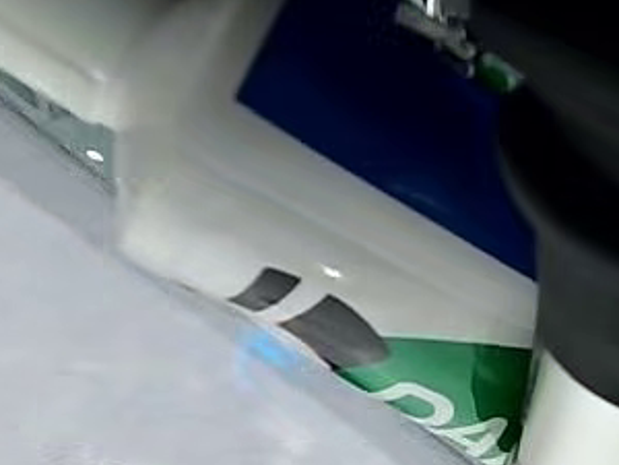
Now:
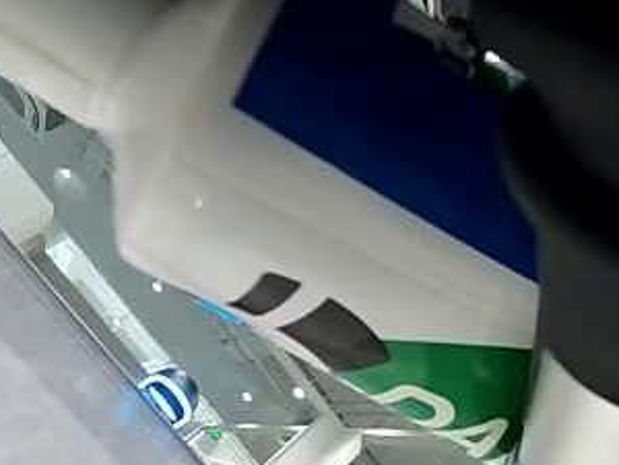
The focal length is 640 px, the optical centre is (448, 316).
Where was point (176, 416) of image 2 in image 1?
hidden
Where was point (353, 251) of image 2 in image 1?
moved
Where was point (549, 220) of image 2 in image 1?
on the gripper
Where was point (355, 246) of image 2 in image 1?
moved
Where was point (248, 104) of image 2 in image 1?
on the gripper
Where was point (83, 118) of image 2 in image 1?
on the gripper
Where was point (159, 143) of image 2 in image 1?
moved
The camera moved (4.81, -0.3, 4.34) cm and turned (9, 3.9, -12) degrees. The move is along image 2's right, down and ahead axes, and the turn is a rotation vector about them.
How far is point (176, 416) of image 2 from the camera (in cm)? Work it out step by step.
In image 1: hidden, so can't triangulate
Estimated depth ≈ 46.0 cm
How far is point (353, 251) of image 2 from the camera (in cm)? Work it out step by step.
In image 1: it moved, so can't triangulate
Estimated depth ≈ 7.7 cm
